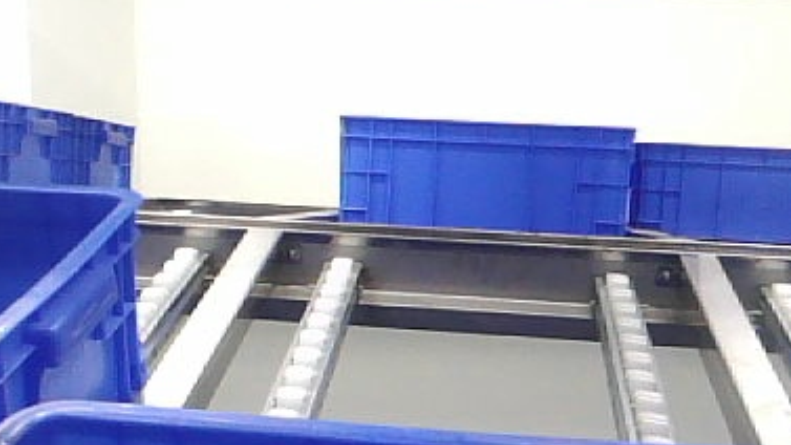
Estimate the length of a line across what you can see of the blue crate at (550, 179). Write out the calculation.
Physical span ≈ 41.9 cm
Opposite edges: (343, 170), (630, 182)
Span in pixels = √((630 - 343)² + (182 - 170)²) = 287 px
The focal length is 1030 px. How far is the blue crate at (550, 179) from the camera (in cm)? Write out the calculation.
Depth = focal length · physical span / span in pixels = 1030 · 41.9 / 287 = 150.4 cm
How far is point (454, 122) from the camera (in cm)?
150.4
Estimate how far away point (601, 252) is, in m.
1.144
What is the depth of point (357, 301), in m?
1.141
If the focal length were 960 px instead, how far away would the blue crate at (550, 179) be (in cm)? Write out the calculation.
Depth = focal length · physical span / span in pixels = 960 · 41.9 / 287 = 140.2 cm
